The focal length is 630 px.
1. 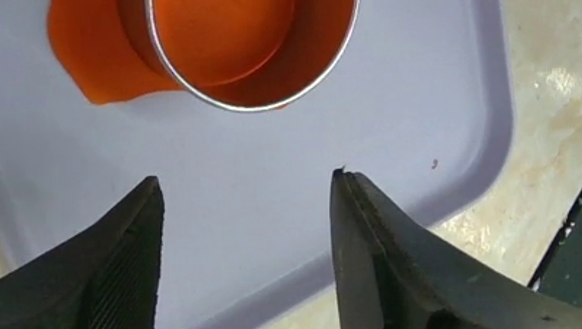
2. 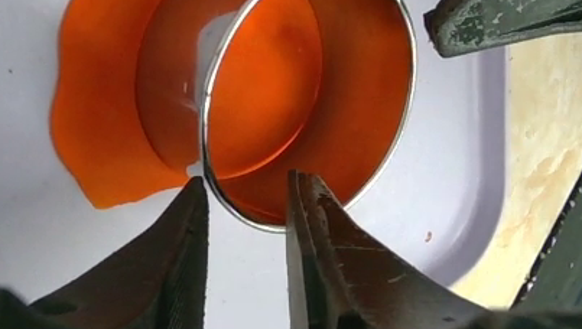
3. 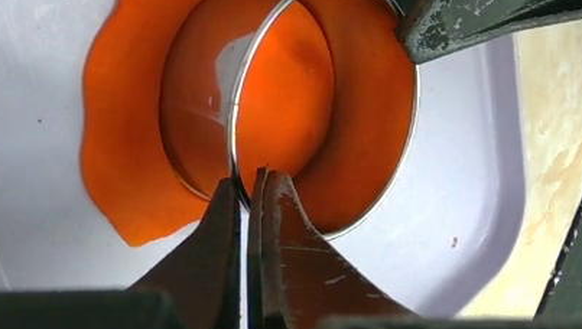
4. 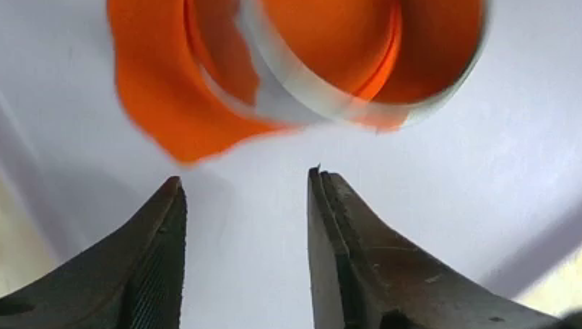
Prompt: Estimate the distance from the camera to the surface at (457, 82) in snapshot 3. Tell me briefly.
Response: Its depth is about 25.7 centimeters.

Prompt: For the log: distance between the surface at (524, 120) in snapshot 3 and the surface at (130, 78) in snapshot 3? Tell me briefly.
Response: Roughly 21.8 centimeters in a straight line.

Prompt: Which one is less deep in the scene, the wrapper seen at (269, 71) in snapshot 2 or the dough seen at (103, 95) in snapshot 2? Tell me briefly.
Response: Looks like the dough.

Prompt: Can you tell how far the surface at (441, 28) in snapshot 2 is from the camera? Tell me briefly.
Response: The depth is 15.3 centimeters.

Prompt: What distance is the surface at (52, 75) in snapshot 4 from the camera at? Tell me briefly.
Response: Looks like 15.7 centimeters.

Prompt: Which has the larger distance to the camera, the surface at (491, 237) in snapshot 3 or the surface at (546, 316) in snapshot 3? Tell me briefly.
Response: That's the surface at (546, 316) in snapshot 3.

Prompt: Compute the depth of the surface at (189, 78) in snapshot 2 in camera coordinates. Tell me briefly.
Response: Close to 14.3 centimeters.

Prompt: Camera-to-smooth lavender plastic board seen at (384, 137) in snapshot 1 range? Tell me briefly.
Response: I'd estimate 26.9 centimeters.

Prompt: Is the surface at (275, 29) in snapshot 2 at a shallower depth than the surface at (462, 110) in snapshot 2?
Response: yes

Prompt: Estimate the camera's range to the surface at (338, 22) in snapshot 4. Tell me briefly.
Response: Approximately 18.2 centimeters.

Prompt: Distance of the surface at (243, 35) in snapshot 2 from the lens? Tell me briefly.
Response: It's about 17.7 centimeters away.

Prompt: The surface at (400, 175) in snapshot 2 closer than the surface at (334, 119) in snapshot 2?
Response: no

